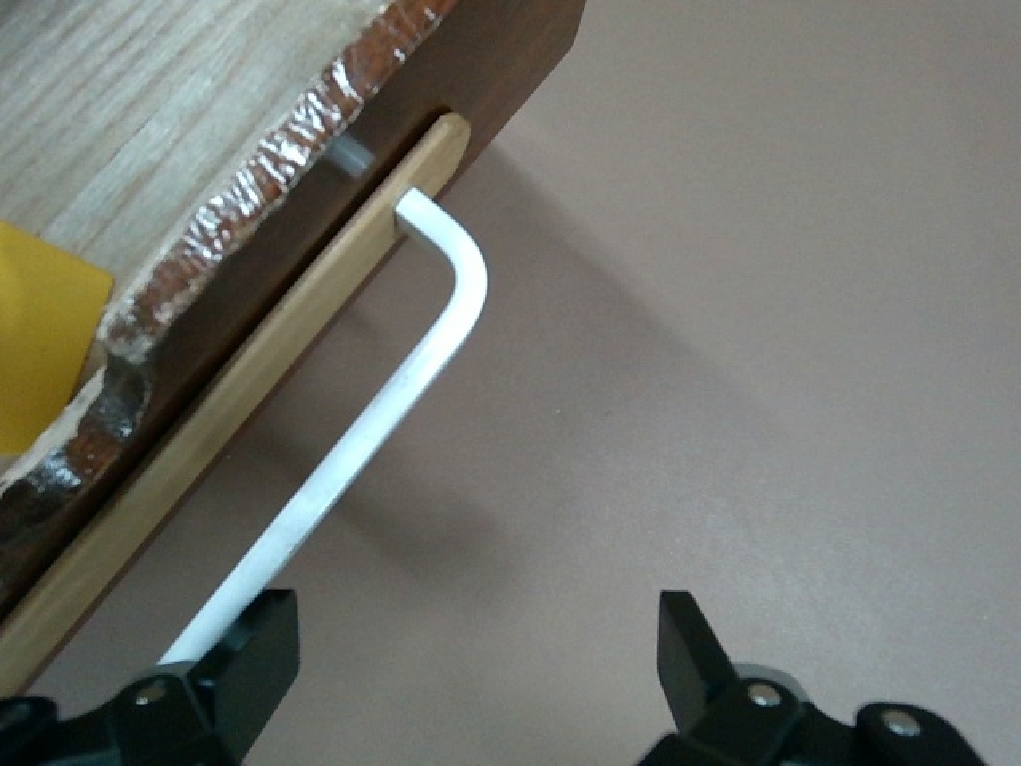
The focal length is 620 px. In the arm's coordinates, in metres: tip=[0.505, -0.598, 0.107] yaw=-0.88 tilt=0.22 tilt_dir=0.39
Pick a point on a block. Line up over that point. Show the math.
Block: at (32, 335)
Going straight down, the gripper lands at: (476, 559)
Gap right in the image ~ -0.137 m
Gap up in the image ~ 0.084 m
Image right, in the arm's axes = (cos(yaw), sin(yaw)) = (cos(-0.88), sin(-0.88)) = (0.637, -0.771)
Image up, in the arm's axes = (-sin(yaw), cos(yaw)) = (0.771, 0.637)
Move = gap right * image right + gap up * image up = -0.137 * (0.637, -0.771) + 0.084 * (0.771, 0.637) = (-0.023, 0.159) m
Target = tip + move = (0.505, -0.598) + (-0.023, 0.159) = (0.482, -0.439) m
Length of the move = sqrt((-0.023)**2 + 0.159**2) = 0.161 m
Lined up before moving (within 0.02 m)? 0.161 >= 0.02, so no
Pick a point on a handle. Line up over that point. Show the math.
Handle: at (399, 399)
Going straight down, the gripper lands at: (476, 559)
Gap right in the image ~ -0.015 m
Gap up in the image ~ 0.056 m
Image right, in the arm's axes = (cos(yaw), sin(yaw)) = (cos(-0.88), sin(-0.88)) = (0.637, -0.771)
Image up, in the arm's axes = (-sin(yaw), cos(yaw)) = (0.771, 0.637)
Move = gap right * image right + gap up * image up = -0.015 * (0.637, -0.771) + 0.056 * (0.771, 0.637) = (0.034, 0.047) m
Target = tip + move = (0.505, -0.598) + (0.034, 0.047) = (0.539, -0.551) m
Length of the move = sqrt(0.034**2 + 0.047**2) = 0.058 m
Lined up before moving (within 0.02 m)? 0.058 >= 0.02, so no
